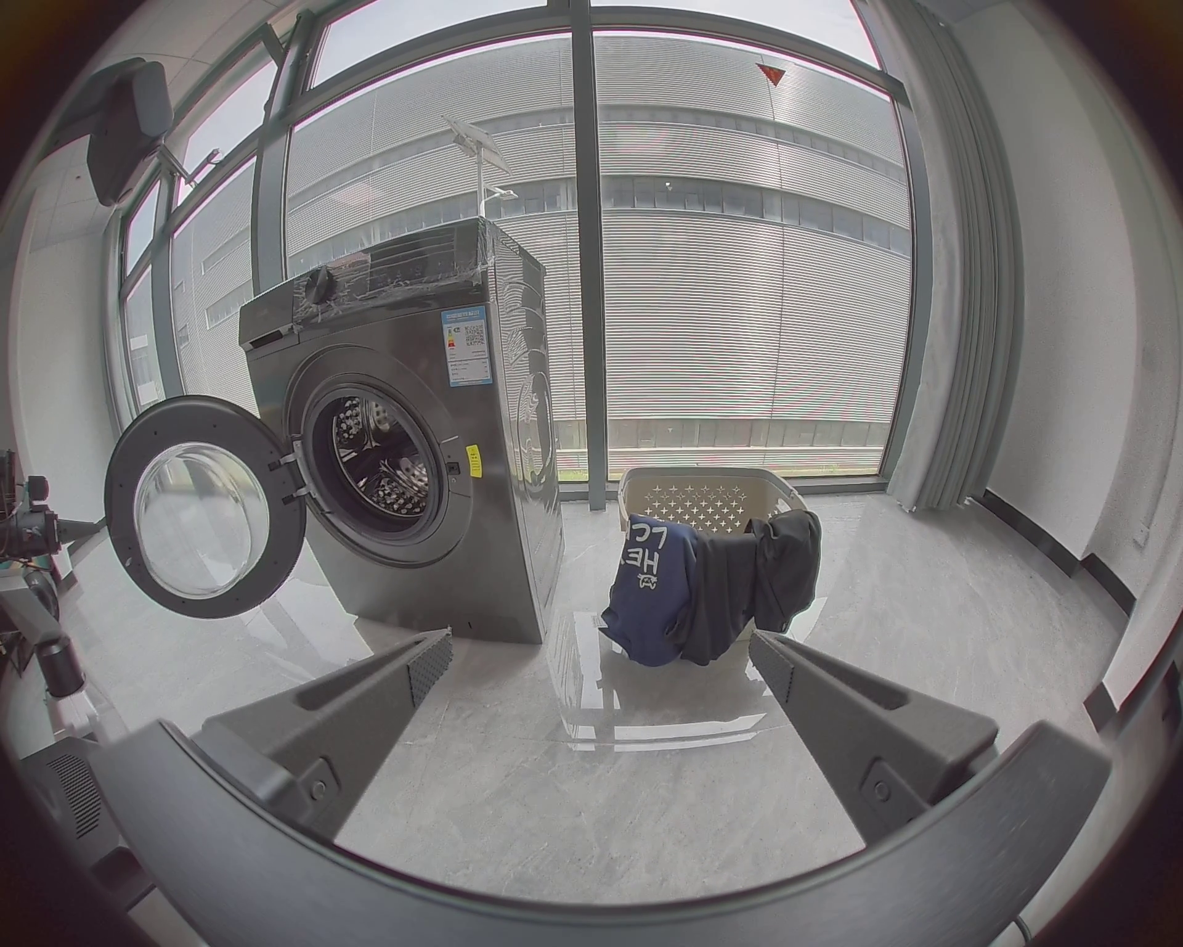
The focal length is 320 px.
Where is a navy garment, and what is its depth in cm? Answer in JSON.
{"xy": [655, 577], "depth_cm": 53.8}
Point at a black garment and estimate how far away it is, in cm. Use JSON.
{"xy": [761, 573], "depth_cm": 53.2}
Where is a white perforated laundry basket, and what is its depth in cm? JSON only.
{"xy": [704, 498], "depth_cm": 78.7}
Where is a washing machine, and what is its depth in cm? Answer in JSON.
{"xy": [400, 376], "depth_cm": 44.6}
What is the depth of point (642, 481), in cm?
77.6
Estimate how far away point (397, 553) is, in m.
0.605
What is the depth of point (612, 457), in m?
1.362
